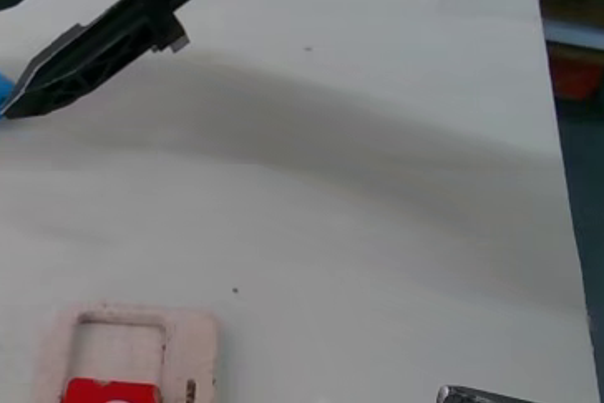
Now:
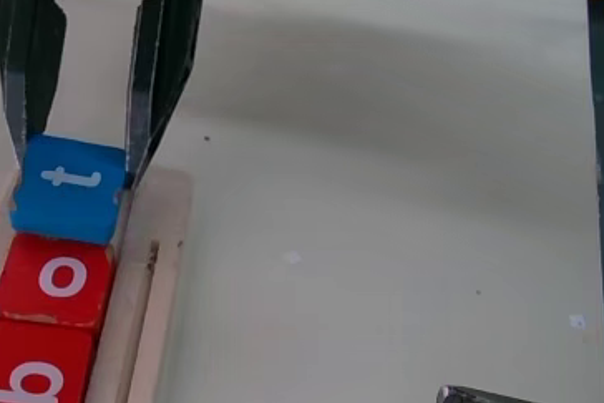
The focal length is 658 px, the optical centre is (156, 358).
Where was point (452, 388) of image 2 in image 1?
on the gripper
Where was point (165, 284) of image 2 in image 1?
out of view
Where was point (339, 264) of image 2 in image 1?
[362, 391]
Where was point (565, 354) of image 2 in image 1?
out of view
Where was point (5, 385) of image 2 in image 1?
out of view
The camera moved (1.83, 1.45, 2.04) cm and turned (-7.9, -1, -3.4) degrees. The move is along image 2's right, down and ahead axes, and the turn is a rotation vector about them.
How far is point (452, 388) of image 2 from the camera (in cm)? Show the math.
In image 1: it moves with the camera, so can't triangulate
Estimated depth ≈ 10.1 cm
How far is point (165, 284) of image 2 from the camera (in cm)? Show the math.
In image 1: out of view, so can't triangulate
Estimated depth ≈ 19.8 cm
